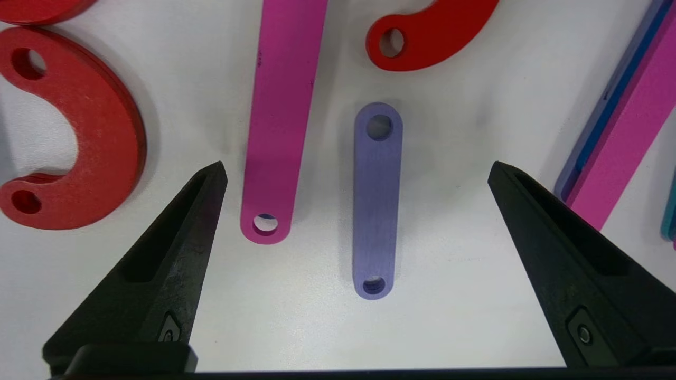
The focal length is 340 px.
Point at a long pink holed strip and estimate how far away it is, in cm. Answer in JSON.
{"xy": [292, 20], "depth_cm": 10.6}
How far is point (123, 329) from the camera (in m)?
0.064
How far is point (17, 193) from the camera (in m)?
0.124
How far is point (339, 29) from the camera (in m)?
0.119
